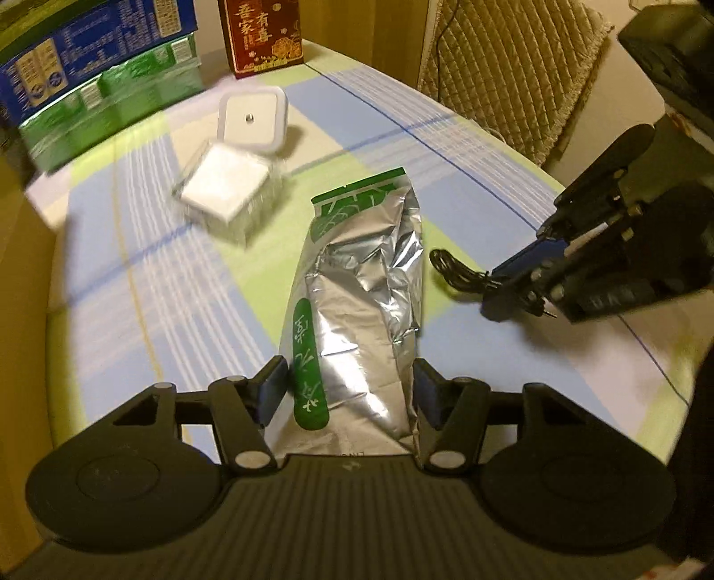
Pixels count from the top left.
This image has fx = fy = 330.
camera range to the spot at (x=382, y=31) ... 68.5 cm
distance camera to the spot at (x=486, y=191) ... 27.8 cm
depth of the spot at (x=379, y=390) ... 12.1 cm
true distance the spot at (x=382, y=31) to the spot at (x=552, y=201) ... 72.1 cm
